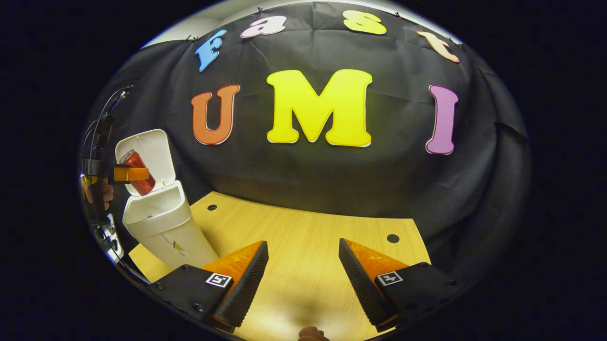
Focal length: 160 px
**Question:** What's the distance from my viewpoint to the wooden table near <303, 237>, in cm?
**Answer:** 53.1 cm

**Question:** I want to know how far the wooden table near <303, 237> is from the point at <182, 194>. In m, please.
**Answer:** 0.440 m

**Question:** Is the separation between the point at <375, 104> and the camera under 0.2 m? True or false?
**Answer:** false

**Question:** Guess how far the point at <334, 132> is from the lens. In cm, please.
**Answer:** 48.1 cm

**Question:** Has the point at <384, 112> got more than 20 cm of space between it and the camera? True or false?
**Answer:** true

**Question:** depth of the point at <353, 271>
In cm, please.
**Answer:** 9.5 cm

